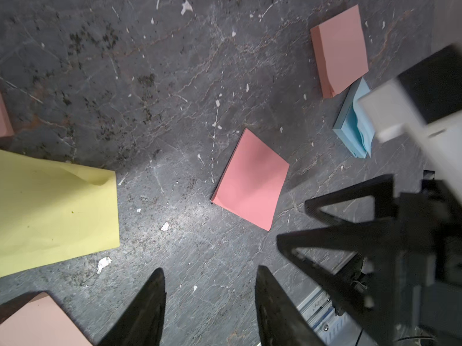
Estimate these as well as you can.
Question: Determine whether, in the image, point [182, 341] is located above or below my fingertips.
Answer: Below

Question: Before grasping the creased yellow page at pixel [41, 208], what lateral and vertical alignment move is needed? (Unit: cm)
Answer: Left 10.7 cm and up 1.0 cm

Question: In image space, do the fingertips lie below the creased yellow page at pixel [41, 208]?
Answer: Yes

